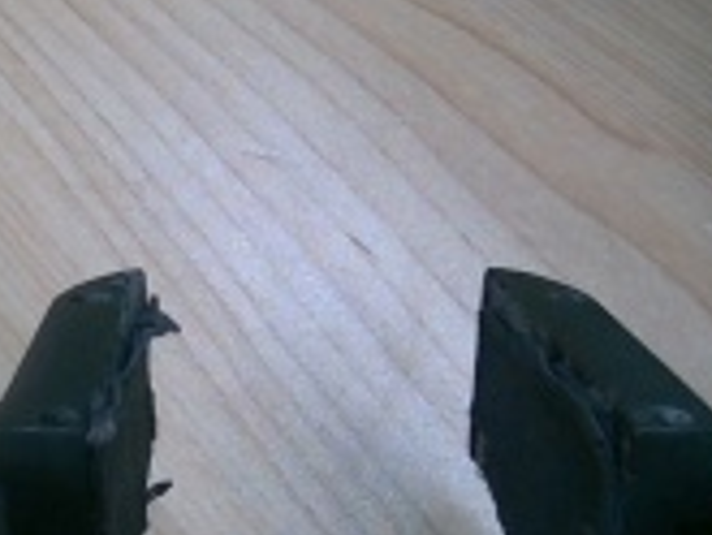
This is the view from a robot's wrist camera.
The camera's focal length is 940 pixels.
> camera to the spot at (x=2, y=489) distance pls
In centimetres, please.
Maybe 6.9 centimetres.
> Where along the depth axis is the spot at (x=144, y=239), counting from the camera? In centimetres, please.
The spot at (x=144, y=239) sits about 16.0 centimetres away.
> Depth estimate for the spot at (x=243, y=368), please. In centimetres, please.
Somewhere near 14.9 centimetres.
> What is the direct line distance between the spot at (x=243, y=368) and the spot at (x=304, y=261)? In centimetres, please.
That's roughly 2.1 centimetres.
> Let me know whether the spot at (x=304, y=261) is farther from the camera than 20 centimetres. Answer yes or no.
No.
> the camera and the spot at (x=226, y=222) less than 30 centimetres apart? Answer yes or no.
Yes.
